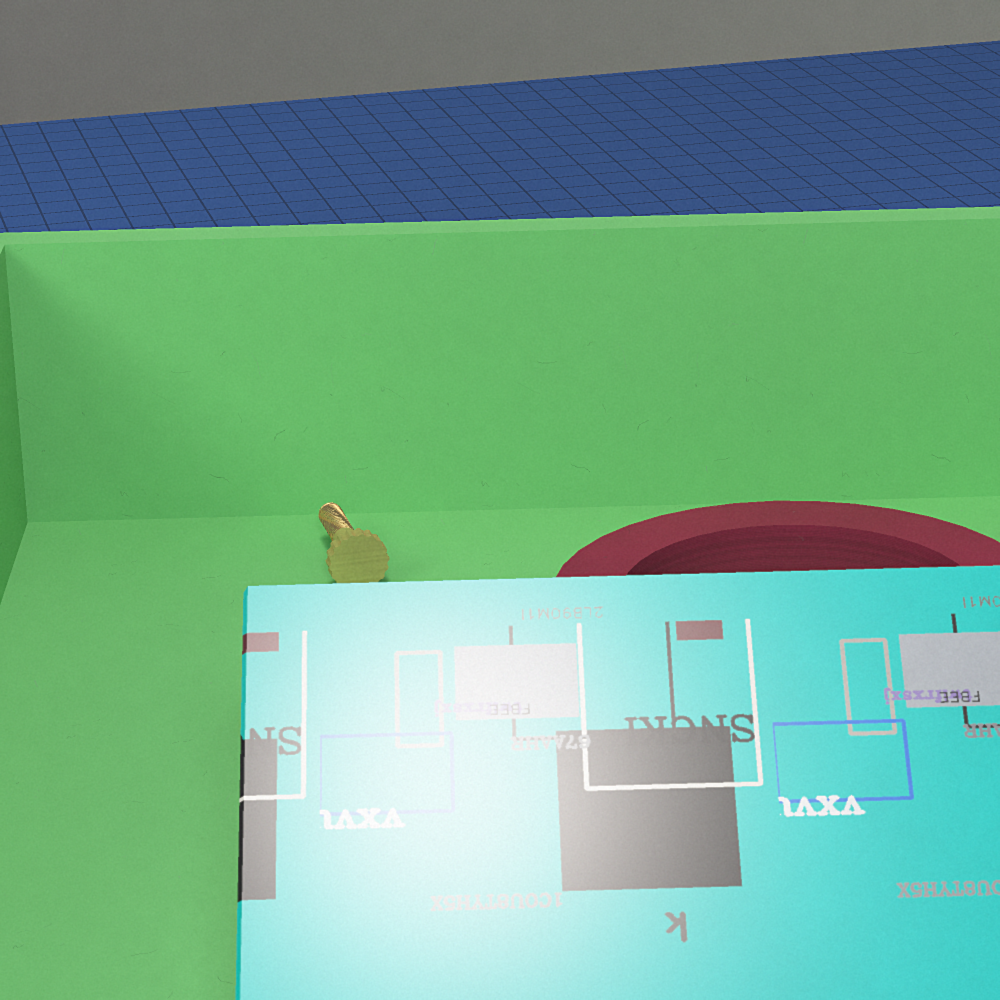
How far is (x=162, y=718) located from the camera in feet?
2.202

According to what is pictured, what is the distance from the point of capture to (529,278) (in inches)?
29.88

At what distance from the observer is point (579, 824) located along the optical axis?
1.617 ft

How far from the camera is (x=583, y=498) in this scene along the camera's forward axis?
780 millimetres

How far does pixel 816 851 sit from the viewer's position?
490 mm

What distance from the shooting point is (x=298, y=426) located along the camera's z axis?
77.2 cm

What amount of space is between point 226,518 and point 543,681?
0.931ft

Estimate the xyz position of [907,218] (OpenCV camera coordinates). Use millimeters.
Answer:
(99, -68, 757)

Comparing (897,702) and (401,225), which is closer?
(897,702)

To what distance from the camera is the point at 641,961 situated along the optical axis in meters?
0.480

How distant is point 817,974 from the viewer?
47.9 cm

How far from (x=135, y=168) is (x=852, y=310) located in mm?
406

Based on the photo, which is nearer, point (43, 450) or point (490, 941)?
point (490, 941)

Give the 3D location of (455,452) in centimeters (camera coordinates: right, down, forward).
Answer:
(-1.1, -1.2, 77.5)

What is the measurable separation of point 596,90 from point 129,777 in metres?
0.598

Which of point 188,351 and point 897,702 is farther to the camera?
point 188,351

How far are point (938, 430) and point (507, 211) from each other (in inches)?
11.67
